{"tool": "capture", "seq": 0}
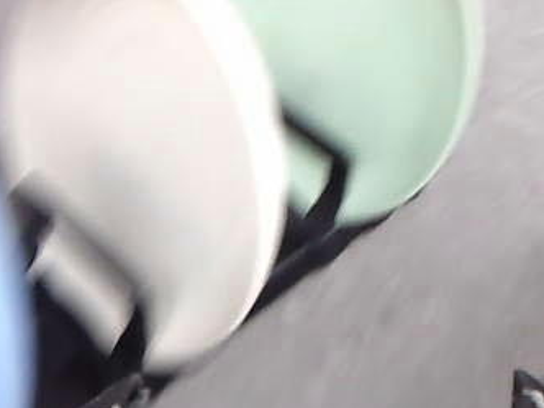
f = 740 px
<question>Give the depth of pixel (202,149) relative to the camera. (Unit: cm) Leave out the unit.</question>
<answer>35.5</answer>
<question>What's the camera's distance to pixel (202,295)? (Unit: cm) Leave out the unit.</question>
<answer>36.3</answer>
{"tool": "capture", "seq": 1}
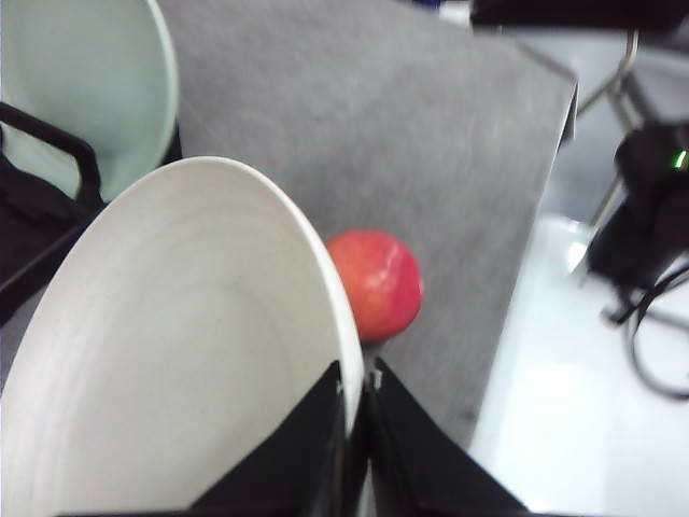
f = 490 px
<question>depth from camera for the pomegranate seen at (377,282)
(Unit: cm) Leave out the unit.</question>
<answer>32.2</answer>
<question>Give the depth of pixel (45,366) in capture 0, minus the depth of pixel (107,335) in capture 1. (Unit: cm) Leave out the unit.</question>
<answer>16.4</answer>
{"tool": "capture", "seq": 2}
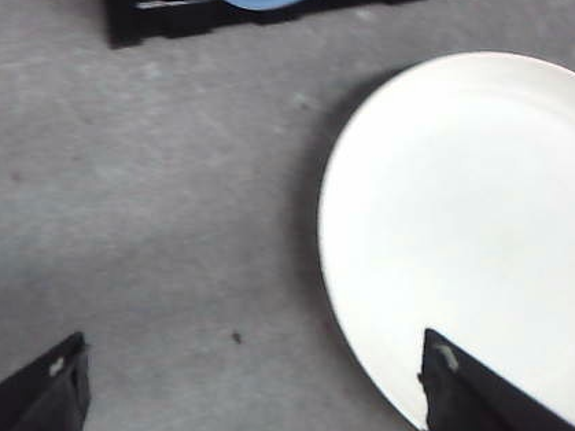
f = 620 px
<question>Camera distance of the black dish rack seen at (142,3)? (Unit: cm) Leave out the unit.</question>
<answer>30.1</answer>
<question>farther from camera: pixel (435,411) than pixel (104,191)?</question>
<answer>Nope</answer>
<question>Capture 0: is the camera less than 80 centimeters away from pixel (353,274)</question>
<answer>Yep</answer>
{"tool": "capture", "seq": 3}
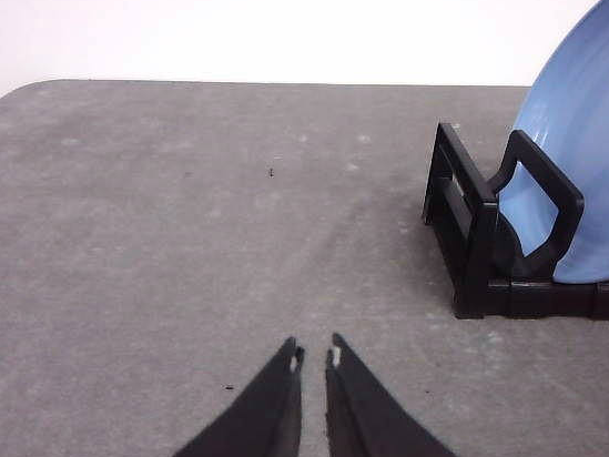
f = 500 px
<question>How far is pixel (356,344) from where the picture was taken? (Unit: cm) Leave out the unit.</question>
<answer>28.5</answer>
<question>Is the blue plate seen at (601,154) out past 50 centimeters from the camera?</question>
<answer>Nope</answer>
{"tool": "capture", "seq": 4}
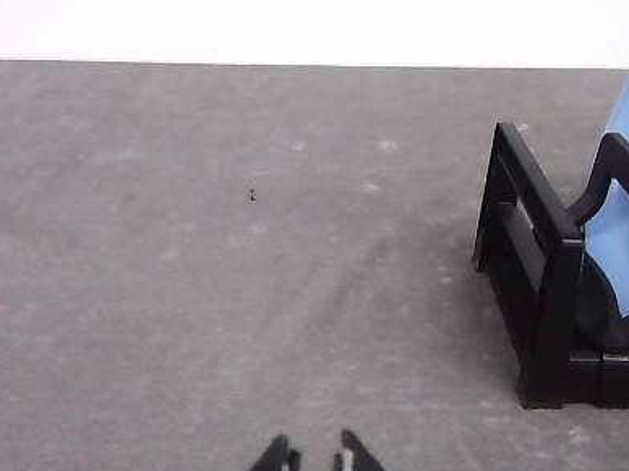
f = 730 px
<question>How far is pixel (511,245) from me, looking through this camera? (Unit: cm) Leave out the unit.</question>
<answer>35.0</answer>
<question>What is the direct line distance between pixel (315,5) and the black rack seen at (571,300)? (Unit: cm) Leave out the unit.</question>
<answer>49.5</answer>
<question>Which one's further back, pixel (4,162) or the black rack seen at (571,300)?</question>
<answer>pixel (4,162)</answer>
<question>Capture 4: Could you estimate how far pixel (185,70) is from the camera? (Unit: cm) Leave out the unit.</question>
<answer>71.0</answer>
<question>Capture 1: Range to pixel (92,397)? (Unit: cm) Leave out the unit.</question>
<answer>22.3</answer>
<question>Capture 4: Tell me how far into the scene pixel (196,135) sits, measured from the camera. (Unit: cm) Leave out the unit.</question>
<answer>56.7</answer>
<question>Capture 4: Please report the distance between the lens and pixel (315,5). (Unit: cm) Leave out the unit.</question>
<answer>70.1</answer>
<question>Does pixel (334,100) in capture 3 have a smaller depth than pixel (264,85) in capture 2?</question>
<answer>Nope</answer>
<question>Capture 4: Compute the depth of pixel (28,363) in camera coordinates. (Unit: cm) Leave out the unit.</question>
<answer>32.2</answer>
